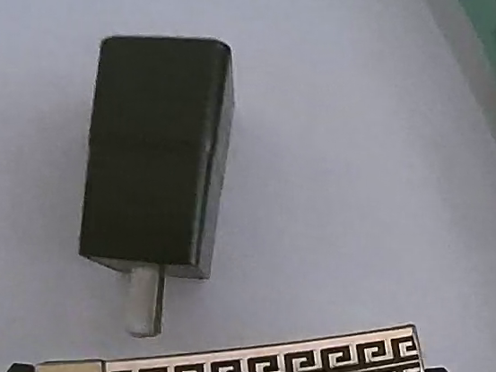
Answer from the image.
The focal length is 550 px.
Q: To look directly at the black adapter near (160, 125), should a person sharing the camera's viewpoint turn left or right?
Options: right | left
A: left
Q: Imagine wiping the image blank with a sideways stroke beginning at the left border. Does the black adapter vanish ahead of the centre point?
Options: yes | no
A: yes
